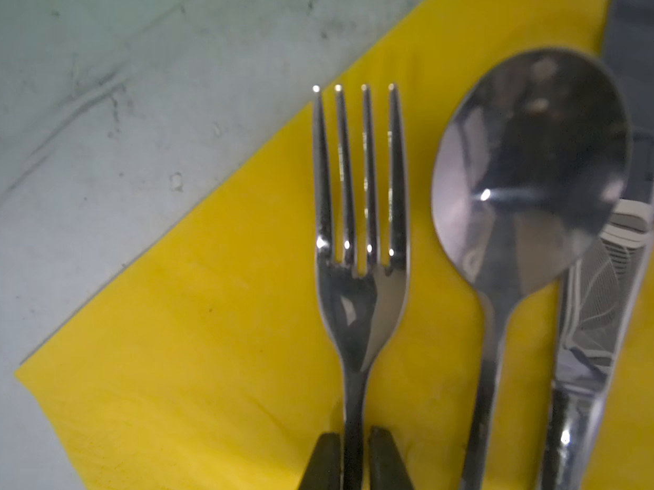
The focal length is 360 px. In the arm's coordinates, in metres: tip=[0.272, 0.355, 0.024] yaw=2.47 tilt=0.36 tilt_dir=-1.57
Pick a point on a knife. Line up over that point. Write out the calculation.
Knife: at (643, 33)
Spot straight below the gripper: (346, 450)
Error right in the image ≈ 0.057 m
Error up in the image ≈ 0.092 m
Image right, in the arm's axes = (cos(yaw), sin(yaw)) = (cos(2.47), sin(2.47)) = (-0.783, 0.622)
Image up, in the arm's axes = (-sin(yaw), cos(yaw)) = (-0.622, -0.783)
Move = error right × image right + error up × image up = 0.057 × (-0.783, 0.622) + 0.092 × (-0.622, -0.783) = (-0.102, -0.037) m
New position = tip + move = (0.272, 0.355) + (-0.102, -0.037) = (0.170, 0.318) m
Distance to move = √((-0.102)² + (-0.037)²) = 0.109 m
Already lined up (within 0.02 m)? 0.109 ≥ 0.02, so no
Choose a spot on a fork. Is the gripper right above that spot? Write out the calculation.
Fork: at (362, 299)
Spot straight below the gripper: (346, 450)
Error right in the image ≈ 0.005 m
Error up in the image ≈ 0.041 m
Image right, in the arm's axes = (cos(yaw), sin(yaw)) = (cos(2.47), sin(2.47)) = (-0.783, 0.622)
Image up, in the arm's axes = (-sin(yaw), cos(yaw)) = (-0.622, -0.783)
Move = error right × image right + error up × image up = 0.005 × (-0.783, 0.622) + 0.041 × (-0.622, -0.783) = (-0.029, -0.029) m
New position = tip + move = (0.272, 0.355) + (-0.029, -0.029) = (0.243, 0.326) m
Distance to move = √((-0.029)² + (-0.029)²) = 0.041 m
Lined up (within 0.02 m)? 0.041 ≥ 0.02, so no
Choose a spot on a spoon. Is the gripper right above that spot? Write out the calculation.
Spoon: at (534, 149)
Spot straight below the gripper: (346, 450)
Error right in the image ≈ 0.037 m
Error up in the image ≈ 0.071 m
Image right, in the arm's axes = (cos(yaw), sin(yaw)) = (cos(2.47), sin(2.47)) = (-0.783, 0.622)
Image up, in the arm's axes = (-sin(yaw), cos(yaw)) = (-0.622, -0.783)
Move = error right × image right + error up × image up = 0.037 × (-0.783, 0.622) + 0.071 × (-0.622, -0.783) = (-0.073, -0.033) m
New position = tip + move = (0.272, 0.355) + (-0.073, -0.033) = (0.199, 0.322) m
Distance to move = √((-0.073)² + (-0.033)²) = 0.080 m
Lined up (within 0.02 m)? 0.080 ≥ 0.02, so no
